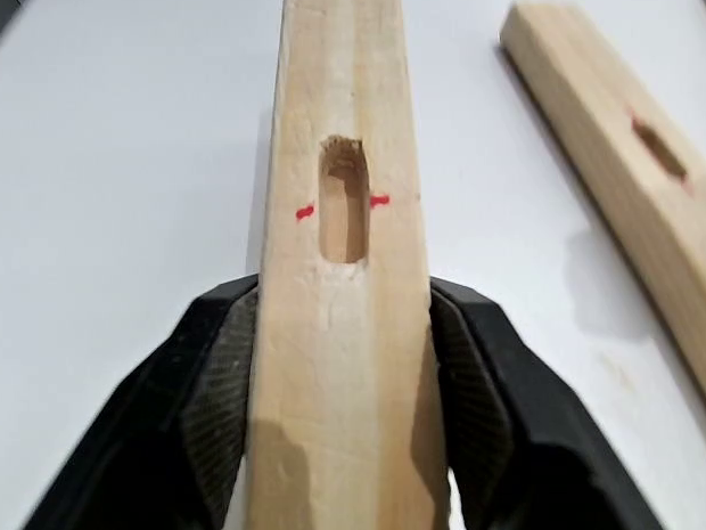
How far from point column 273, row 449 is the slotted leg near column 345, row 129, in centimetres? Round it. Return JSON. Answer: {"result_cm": 8}
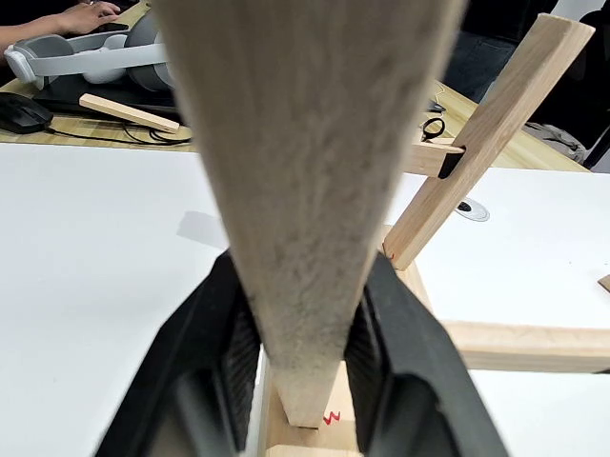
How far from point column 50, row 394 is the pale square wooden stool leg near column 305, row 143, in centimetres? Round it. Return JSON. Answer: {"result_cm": 23}
